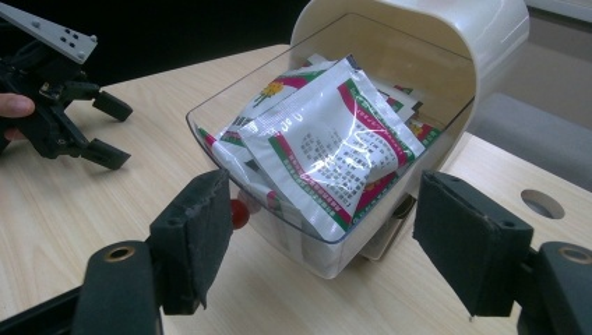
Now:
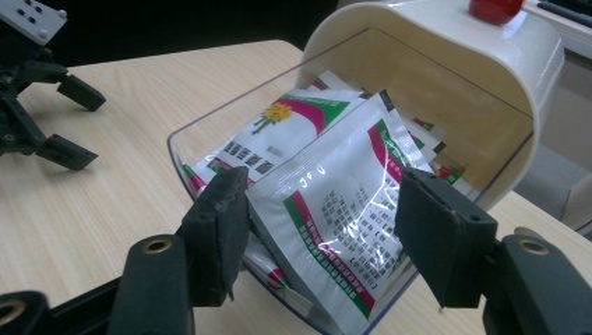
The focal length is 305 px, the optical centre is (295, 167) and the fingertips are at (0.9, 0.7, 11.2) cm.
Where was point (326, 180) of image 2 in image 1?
[303, 125]
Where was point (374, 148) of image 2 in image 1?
[345, 101]
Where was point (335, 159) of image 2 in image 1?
[310, 109]
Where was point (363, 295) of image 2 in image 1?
[340, 212]
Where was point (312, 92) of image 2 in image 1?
[300, 70]
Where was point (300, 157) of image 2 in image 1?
[280, 106]
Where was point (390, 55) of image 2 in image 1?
[373, 36]
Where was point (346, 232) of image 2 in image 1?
[324, 165]
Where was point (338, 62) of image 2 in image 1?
[324, 46]
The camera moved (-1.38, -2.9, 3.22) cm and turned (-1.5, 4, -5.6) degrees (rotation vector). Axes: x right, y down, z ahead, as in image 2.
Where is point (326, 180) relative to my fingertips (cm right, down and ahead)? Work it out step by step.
Same point in image 1: (303, 125)
Lens distortion: small
Without the rotation = (303, 125) rotated by (1.5, -4, 5.6) degrees = (286, 117)
Shift in y = 117 - 180 = -63 px
Pixels from centre = 117 - 167 = -50 px
Depth = (focal length · move down - pixels from centre · move ahead) / shift = (305 · (-2.9) - (-50) · 3.22) / (-63) = (-884.5 - (-161)) / (-63) = -723.5 / (-63) = 11.5 cm
Right of the camera = (x - centre x) · depth / focal length = (326 - 295) · 11.5 / 305 = 1.2 cm
Down from the camera = (y - centre y) · depth / focal length = (180 - 167) · 11.5 / 305 = 0.5 cm
Offset = (right, down, depth) - fingertips = (1.2, 0.5, 11.5) - (0.9, 0.7, 11.2) = (0.3, -0.2, 0.3) cm
Between the fingers? yes
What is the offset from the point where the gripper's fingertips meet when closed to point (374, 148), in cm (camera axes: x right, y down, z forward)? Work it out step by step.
Same point in image 1: (345, 101)
Lens distortion: small
Without the rotation = (345, 101) rotated by (1.5, -4, 5.6) degrees = (330, 97)
Shift in y = 97 - 148 = -51 px
Pixels from centre = 97 - 167 = -70 px
Depth = (focal length · move down - pixels from centre · move ahead) / shift = (305 · (-2.9) - (-70) · 3.22) / (-51) = (-884.5 - (-225.4)) / (-51) = -659.1 / (-51) = 12.9 cm
Right of the camera = (x - centre x) · depth / focal length = (374 - 295) · 12.9 / 305 = 3.3 cm
Down from the camera = (y - centre y) · depth / focal length = (148 - 167) · 12.9 / 305 = -0.8 cm
Offset = (right, down, depth) - fingertips = (3.3, -0.8, 12.9) - (0.9, 0.7, 11.2) = (2.4, -1.5, 1.7) cm
Between the fingers? no
